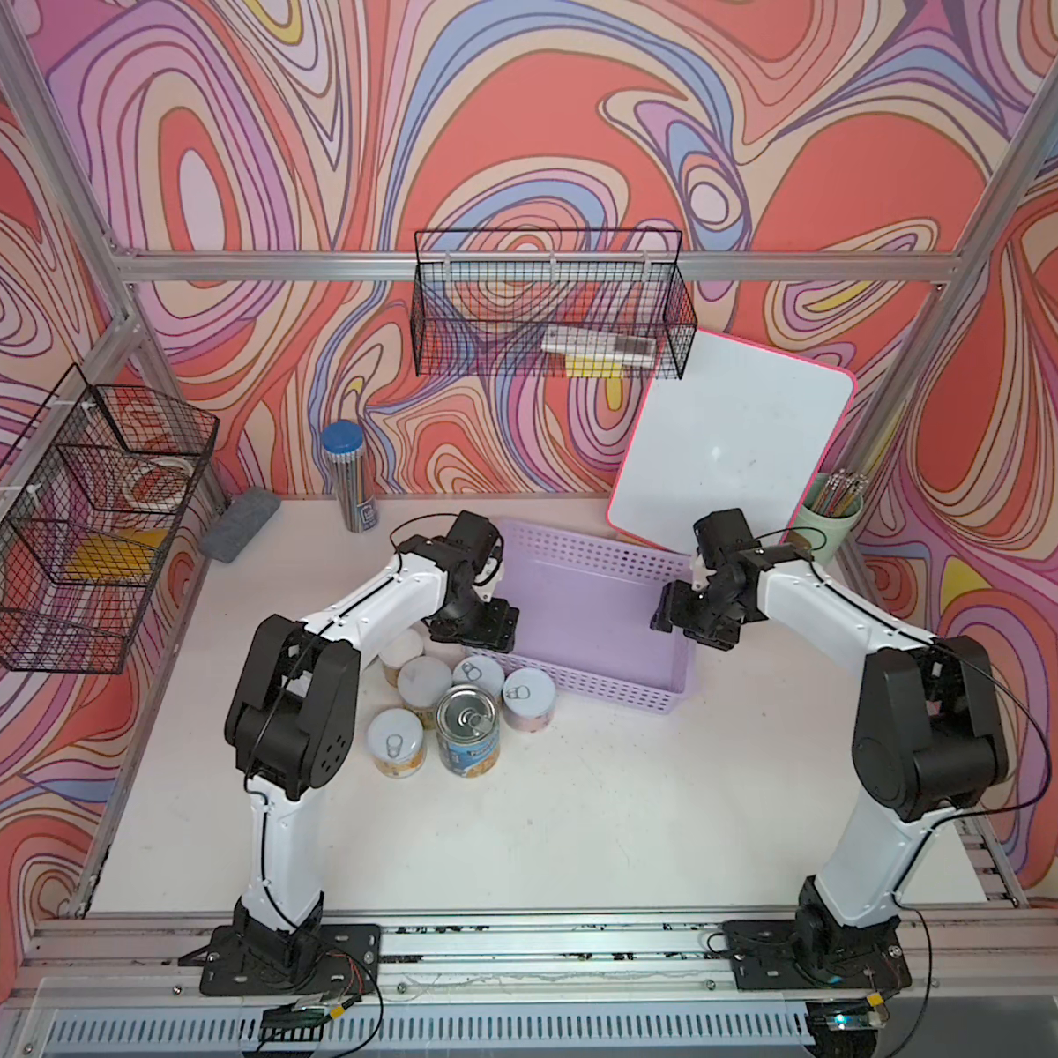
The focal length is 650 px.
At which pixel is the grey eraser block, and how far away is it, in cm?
(235, 528), 115.0 cm
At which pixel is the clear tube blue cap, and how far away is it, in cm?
(342, 438), 116.7 cm
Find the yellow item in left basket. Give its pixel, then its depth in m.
(113, 554), 0.726 m
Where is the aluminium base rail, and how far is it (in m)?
(441, 989), 0.734 m
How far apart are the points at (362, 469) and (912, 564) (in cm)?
91.9
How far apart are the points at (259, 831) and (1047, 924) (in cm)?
93.5
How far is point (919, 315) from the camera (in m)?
0.982
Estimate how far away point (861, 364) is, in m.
1.058
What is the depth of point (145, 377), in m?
1.019
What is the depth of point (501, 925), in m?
0.784
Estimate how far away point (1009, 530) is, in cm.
83.7
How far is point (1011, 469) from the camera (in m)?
0.837
